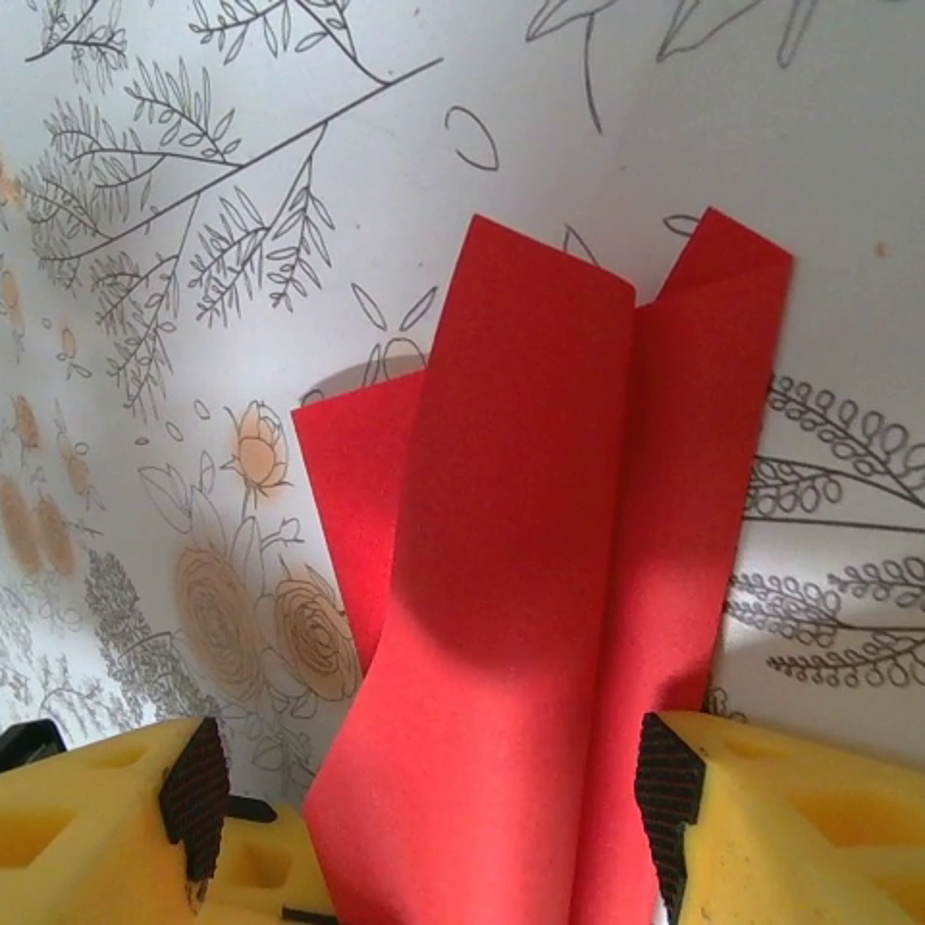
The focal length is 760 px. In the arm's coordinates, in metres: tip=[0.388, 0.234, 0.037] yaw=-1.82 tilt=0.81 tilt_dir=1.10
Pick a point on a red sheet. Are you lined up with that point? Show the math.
Red sheet: pixel (449, 810)
Spot straight below the gripper: (467, 726)
Gap right in the picture ≈ -0.004 m
Gap up in the picture ≈ -0.016 m
Picture right, in the arm's axes = (cos(yaw), sin(yaw)) = (cos(-1.82), sin(-1.82)) = (-0.247, -0.969)
Picture up, in the arm's axes = (-sin(yaw), cos(yaw)) = (0.969, -0.247)
Move = gap right * picture right + gap up * picture up = -0.004 * (-0.247, -0.969) + (-0.016) * (0.969, -0.247) = (-0.015, 0.008) m
Target = tip + move = (0.388, 0.234) + (-0.015, 0.008) = (0.373, 0.242) m
Distance to move = sqrt((-0.015)^2 + 0.008^2) = 0.017 m
Lined up (within 0.02 m)? 0.017 < 0.02, so yes
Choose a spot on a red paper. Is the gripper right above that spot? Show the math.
Red paper: pixel (708, 336)
Spot straight below the gripper: (467, 726)
Gap right in the picture ≈ 0.021 m
Gap up in the picture ≈ 0.051 m
Picture right, in the arm's axes = (cos(yaw), sin(yaw)) = (cos(-1.82), sin(-1.82)) = (-0.247, -0.969)
Picture up, in the arm's axes = (-sin(yaw), cos(yaw)) = (0.969, -0.247)
Move = gap right * picture right + gap up * picture up = 0.021 * (-0.247, -0.969) + 0.051 * (0.969, -0.247) = (0.044, -0.033) m
Target = tip + move = (0.388, 0.234) + (0.044, -0.033) = (0.432, 0.201) m
Distance to move = sqrt(0.044^2 + (-0.033)^2) = 0.055 m
Lined up (within 0.02 m)? 0.055 >= 0.02, so no
